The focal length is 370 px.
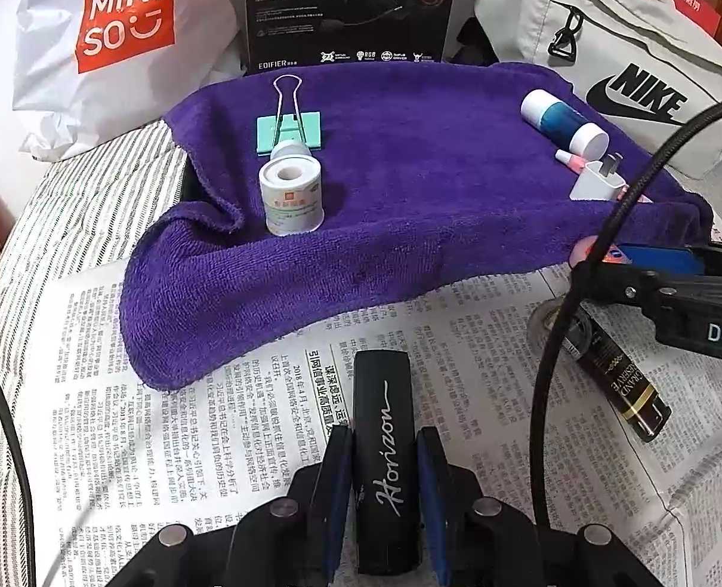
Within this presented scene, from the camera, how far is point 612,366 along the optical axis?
130 millimetres

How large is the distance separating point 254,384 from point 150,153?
0.232 meters

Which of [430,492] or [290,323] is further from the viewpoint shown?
[290,323]

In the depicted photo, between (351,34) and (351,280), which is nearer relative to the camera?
(351,280)

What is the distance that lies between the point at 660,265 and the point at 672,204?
6.3 cm

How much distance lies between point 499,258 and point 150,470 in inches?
6.72

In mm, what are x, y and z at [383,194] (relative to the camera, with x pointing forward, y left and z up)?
(197, -12, 55)

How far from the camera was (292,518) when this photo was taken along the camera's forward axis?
70 millimetres

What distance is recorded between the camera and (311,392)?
13.3cm

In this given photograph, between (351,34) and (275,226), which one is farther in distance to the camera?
(351,34)

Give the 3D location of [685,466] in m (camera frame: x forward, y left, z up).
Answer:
(0.105, -0.151, -0.074)

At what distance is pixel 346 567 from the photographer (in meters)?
0.092

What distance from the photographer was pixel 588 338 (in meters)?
0.139

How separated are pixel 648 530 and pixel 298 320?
6.78 inches

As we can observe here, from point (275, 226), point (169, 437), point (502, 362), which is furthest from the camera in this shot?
point (275, 226)

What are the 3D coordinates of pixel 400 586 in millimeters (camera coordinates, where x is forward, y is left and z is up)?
(88, -11, -91)

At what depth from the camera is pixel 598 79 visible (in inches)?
10.79

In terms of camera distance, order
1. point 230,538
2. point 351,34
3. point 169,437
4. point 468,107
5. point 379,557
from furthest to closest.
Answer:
point 351,34
point 468,107
point 169,437
point 379,557
point 230,538

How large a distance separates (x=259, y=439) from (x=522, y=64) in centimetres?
39.7

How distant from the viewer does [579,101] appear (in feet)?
0.889

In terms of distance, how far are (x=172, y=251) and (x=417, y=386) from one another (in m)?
0.106

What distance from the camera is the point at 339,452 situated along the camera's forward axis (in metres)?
0.100

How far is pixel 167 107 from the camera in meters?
0.277
